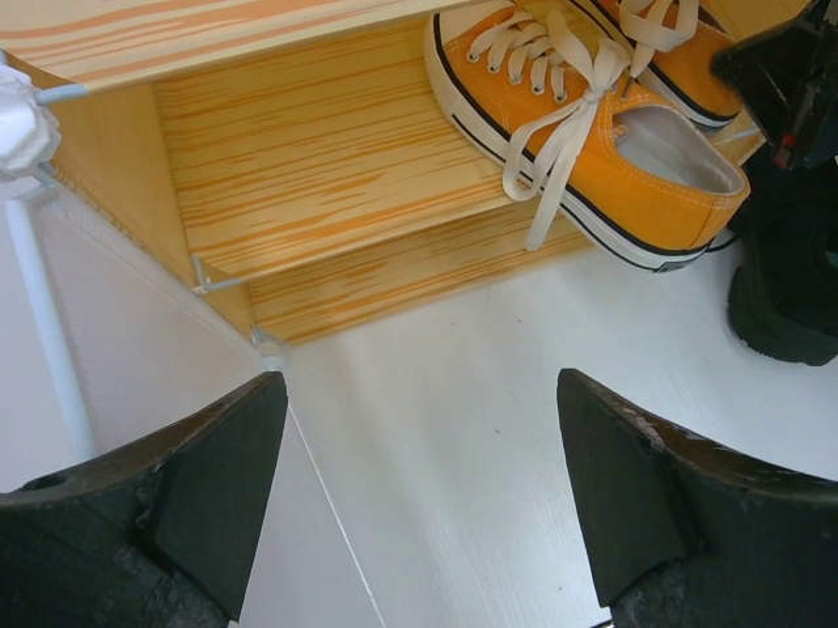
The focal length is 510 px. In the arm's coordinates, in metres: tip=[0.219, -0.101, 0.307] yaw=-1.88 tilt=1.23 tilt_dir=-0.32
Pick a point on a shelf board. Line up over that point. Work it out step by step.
Shelf board: pixel (97, 45)
Spot straight below the gripper: (414, 457)
Offset right in the image ~ -0.100 m
Offset up in the image ~ 0.100 m
Image right, in the arm's axes = (cos(yaw), sin(yaw)) = (cos(-1.88), sin(-1.88)) = (-0.304, -0.953)
Image up, in the arm's axes = (-sin(yaw), cos(yaw)) = (0.953, -0.304)
Move = offset right * image right + offset up * image up = -0.100 * (-0.304, -0.953) + 0.100 * (0.953, -0.304) = (0.126, 0.065) m
New position = tip + move = (0.219, -0.101) + (0.126, 0.065) = (0.345, -0.036) m
Length of the move = sqrt(0.126**2 + 0.065**2) = 0.142 m
Lined up before the move (within 0.02 m)? 0.142 >= 0.02, so no
